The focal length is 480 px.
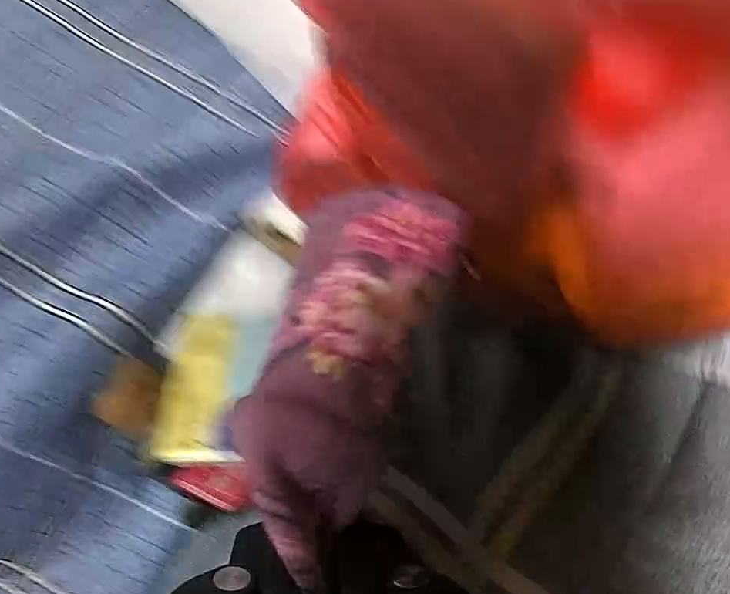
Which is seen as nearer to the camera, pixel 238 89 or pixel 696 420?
pixel 696 420

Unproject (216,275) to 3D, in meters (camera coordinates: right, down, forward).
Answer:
(-0.082, -0.013, 0.256)

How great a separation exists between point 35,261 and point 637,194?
10.08 inches

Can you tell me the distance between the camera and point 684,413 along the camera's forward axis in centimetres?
13.2

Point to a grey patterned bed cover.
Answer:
(726, 528)

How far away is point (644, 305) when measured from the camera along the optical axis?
0.304ft

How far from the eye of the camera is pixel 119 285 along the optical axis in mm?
229

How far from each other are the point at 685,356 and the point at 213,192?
0.250 meters

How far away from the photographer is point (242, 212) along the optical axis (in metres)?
0.270

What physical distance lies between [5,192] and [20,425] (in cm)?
12.8

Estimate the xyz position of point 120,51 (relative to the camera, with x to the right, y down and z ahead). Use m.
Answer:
(-0.147, -0.162, 0.243)

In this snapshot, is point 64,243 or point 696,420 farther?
point 64,243

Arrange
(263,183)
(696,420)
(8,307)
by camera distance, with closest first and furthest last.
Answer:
(696,420) → (8,307) → (263,183)

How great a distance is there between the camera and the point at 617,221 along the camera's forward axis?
0.274 feet

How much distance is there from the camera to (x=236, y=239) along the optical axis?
0.265 metres

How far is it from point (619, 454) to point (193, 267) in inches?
8.85

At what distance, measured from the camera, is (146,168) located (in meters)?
0.244

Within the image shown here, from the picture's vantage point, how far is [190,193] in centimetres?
25.6
